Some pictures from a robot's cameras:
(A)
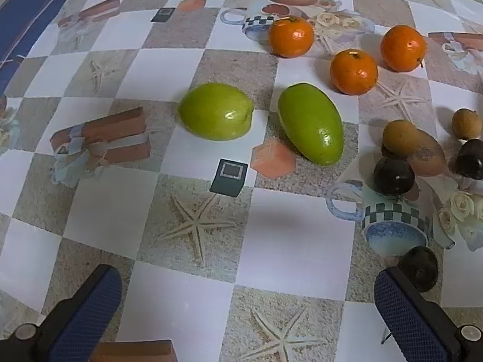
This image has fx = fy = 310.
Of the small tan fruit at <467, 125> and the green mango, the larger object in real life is the green mango.
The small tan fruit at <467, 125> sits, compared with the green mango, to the right in the photo.
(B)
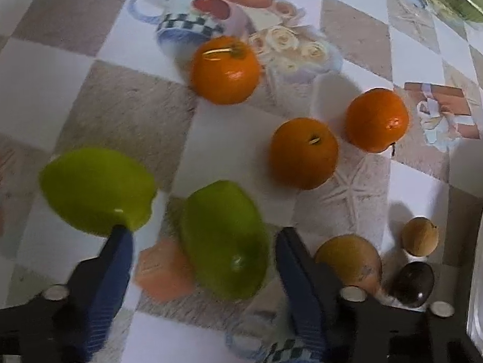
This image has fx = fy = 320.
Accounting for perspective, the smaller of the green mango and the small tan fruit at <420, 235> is the small tan fruit.
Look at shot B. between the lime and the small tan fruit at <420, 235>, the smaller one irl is the small tan fruit.
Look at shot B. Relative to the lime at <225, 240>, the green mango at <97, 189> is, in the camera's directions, 2.1 in to the left, 0.8 in up and 0.0 in back.
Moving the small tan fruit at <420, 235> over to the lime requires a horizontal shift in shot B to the left.
